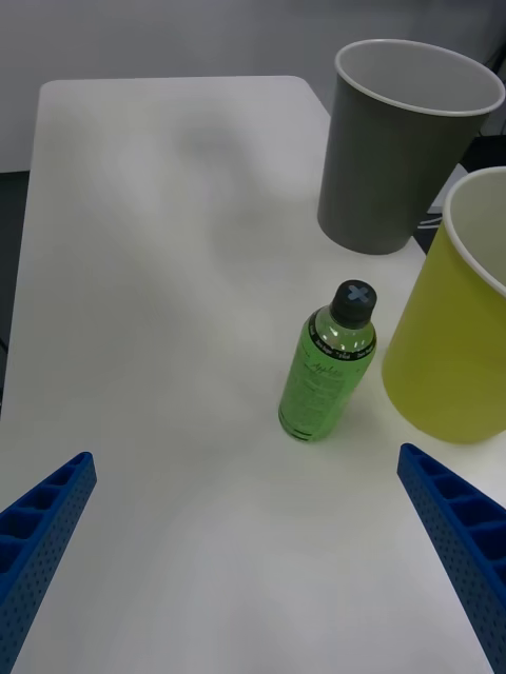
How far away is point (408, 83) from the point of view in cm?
59.6

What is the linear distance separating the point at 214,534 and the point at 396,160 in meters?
0.469

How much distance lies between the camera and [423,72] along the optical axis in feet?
1.909

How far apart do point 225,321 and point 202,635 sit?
1.104 ft

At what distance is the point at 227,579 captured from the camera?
1.193 ft

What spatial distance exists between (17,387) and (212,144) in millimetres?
581

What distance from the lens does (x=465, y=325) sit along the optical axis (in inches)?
13.27

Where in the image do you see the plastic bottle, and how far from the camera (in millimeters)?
[328,369], 333 millimeters

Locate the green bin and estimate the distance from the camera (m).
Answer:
[454,358], 0.366 m

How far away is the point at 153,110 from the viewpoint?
857 millimetres

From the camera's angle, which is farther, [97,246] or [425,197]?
[97,246]

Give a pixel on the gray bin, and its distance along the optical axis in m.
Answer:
(391,170), 0.515 m

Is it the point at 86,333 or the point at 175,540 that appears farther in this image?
the point at 86,333

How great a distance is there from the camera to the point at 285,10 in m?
1.615

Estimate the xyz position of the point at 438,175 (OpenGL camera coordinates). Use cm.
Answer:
(24.1, 21.1, -52.3)

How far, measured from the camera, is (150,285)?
56.4cm

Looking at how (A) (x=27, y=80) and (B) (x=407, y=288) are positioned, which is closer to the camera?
(B) (x=407, y=288)

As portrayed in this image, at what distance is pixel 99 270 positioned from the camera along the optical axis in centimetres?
57.1

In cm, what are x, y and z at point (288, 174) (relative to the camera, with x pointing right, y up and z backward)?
(7.2, 30.4, -75.6)

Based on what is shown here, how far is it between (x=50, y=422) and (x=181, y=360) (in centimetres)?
15.7
